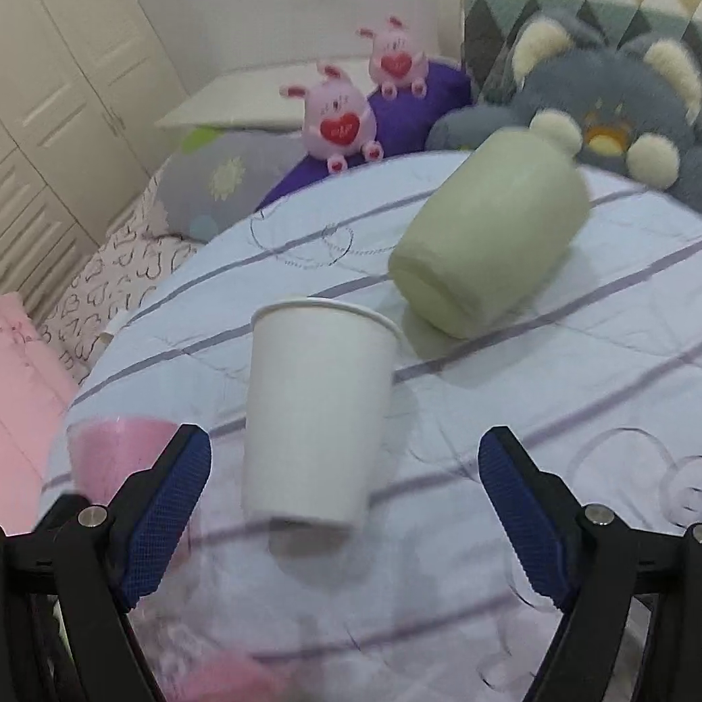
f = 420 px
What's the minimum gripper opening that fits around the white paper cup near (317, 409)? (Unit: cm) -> Somewhere near 6.2 cm.
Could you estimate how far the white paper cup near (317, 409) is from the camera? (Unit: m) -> Depth: 0.163 m.
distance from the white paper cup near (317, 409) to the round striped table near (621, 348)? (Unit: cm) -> Just about 16.6 cm.
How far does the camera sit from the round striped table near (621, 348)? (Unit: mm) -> 191 mm or so.
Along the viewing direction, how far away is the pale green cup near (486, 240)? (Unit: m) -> 0.188 m or so.
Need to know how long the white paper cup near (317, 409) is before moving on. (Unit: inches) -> 3.7 in or so.
